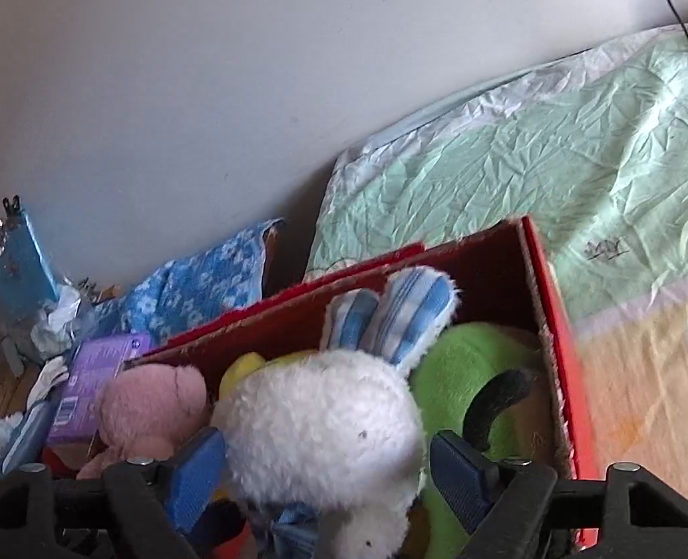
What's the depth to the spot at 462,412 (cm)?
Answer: 16.7
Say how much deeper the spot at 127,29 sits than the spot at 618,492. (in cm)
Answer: 47.6
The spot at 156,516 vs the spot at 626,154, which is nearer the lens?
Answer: spot at 156,516
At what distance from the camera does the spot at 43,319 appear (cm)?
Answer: 81.6
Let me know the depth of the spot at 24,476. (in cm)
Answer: 7.1
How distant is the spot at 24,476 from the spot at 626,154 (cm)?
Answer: 43.8
